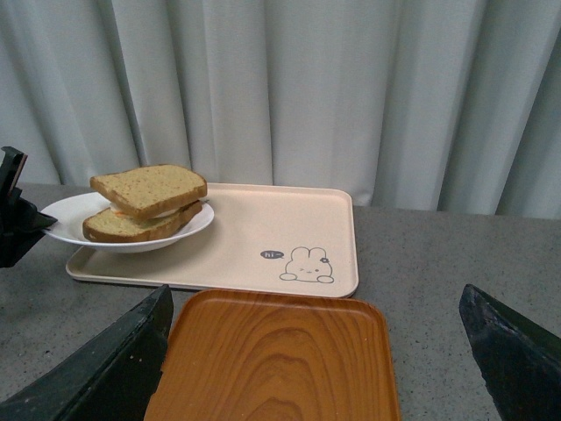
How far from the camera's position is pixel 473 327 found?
0.093 meters

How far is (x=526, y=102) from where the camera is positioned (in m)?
0.483

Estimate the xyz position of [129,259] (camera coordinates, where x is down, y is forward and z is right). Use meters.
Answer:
(0.062, 0.484, -0.211)

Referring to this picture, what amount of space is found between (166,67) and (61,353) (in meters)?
0.414

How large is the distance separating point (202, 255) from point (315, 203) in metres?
0.218

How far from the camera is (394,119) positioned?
547 millimetres

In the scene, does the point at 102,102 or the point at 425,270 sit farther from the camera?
the point at 102,102

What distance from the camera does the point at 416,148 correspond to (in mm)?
556

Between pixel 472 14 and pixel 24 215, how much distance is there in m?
0.597

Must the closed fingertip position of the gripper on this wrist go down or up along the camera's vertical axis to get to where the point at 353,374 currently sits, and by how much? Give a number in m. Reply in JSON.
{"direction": "down", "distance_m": 0.130}

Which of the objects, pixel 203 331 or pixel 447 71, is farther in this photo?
pixel 447 71

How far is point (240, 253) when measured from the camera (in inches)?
19.58

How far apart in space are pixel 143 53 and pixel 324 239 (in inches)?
15.29

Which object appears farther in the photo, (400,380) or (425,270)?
(425,270)

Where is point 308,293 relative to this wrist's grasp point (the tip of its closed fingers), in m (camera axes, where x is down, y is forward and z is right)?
(0.074, 0.327, 0.026)

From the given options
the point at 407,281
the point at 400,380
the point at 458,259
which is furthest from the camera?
the point at 458,259

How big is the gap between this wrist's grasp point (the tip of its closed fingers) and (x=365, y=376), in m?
0.272

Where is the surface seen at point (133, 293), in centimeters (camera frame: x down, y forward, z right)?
(9.8, 43.1, -18.3)

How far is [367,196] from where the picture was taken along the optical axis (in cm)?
61.0

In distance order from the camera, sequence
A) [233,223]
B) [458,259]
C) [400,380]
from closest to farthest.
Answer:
1. [400,380]
2. [458,259]
3. [233,223]

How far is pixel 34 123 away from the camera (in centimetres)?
63.1

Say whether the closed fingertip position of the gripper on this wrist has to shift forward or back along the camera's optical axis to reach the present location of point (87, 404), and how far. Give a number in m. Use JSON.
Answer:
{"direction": "back", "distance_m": 0.037}

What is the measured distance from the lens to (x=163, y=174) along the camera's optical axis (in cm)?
51.8

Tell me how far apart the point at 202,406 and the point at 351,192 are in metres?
0.417

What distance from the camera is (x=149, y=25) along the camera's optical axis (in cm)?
50.2

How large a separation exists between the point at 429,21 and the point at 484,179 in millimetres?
257

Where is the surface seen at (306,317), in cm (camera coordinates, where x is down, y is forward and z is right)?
(11.5, 38.9, 2.8)
